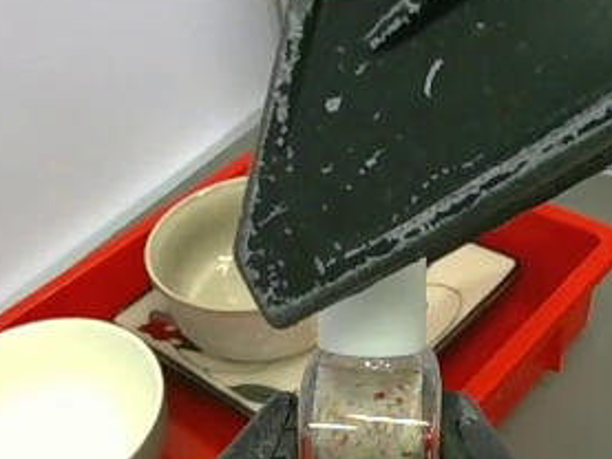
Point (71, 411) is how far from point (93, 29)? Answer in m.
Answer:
0.348 metres
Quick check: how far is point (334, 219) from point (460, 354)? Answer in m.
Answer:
0.486 metres
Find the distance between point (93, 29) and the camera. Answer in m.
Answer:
0.745 metres
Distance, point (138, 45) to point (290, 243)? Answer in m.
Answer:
0.713 metres
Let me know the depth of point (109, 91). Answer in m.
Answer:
0.774 metres
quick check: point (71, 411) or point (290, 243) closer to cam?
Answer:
point (290, 243)
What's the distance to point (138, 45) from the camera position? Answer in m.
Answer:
0.786 metres
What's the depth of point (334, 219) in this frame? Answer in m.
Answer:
0.104 metres
